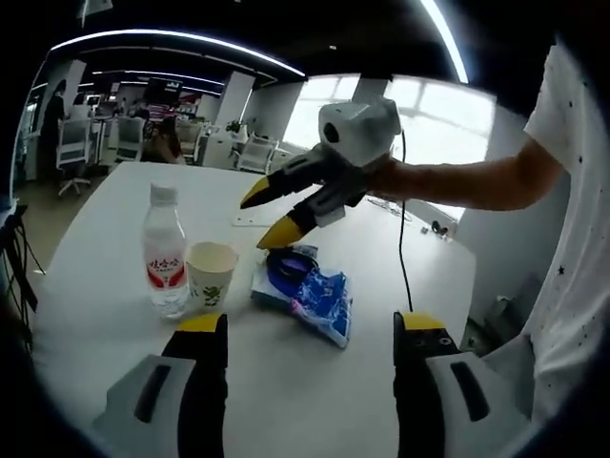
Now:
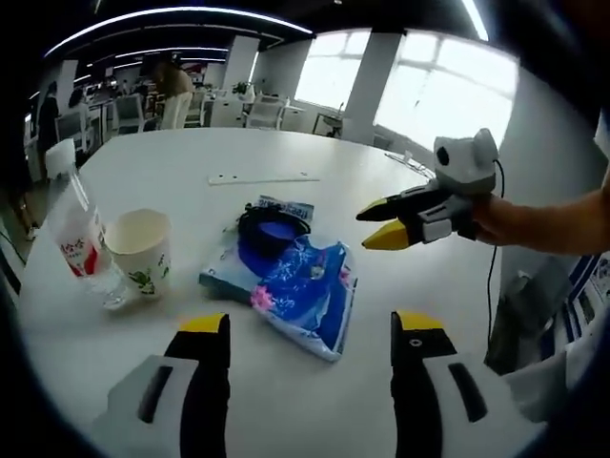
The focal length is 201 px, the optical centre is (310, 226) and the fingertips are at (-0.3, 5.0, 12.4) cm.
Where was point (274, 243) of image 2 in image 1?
[295, 273]
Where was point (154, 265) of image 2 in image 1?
[226, 283]
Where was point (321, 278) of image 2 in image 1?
[331, 295]
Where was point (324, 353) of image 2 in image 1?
[339, 339]
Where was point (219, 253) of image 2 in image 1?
[258, 278]
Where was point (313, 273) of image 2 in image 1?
[325, 292]
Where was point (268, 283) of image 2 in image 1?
[298, 297]
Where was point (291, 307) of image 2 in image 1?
[315, 312]
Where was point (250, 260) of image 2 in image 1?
[280, 284]
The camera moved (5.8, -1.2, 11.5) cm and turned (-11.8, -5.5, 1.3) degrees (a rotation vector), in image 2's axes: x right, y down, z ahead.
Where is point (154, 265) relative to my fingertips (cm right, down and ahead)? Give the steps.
Same point in image 1: (226, 283)
Lens distortion: too large to triangulate
Depth ≈ 13.8 cm
Right of the camera ≈ -14.0 cm
Down from the camera ≈ 3.5 cm
Offset = (right, down, depth) - fingertips = (-14.0, 3.5, 13.8) - (-0.3, 5.0, 12.4) = (-13.7, -1.5, 1.4) cm
Between the fingers? no
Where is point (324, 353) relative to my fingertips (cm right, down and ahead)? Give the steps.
Same point in image 1: (339, 339)
Lens distortion: significant, but it mostly cancels in the depth
Corrected for the turn = (339, 339) rotated by (11.8, 5.5, -1.3) degrees = (358, 290)
Parallax in y = 290 - 353 = -63 px
Pixels from centre = 290 - 226 = 64 px
Depth = (focal length · move down - pixels from centre · move ahead) / parallax = (201 · (-1.2) - 64 · 11.5) / (-63) = (-241.2 - 736) / (-63) = -977.2 / (-63) = 15.5 cm
Right of the camera ≈ 1.3 cm
Down from the camera ≈ 11.4 cm
Offset = (right, down, depth) - fingertips = (1.3, 11.4, 15.5) - (-0.3, 5.0, 12.4) = (1.6, 6.4, 3.1) cm
Between the fingers? no
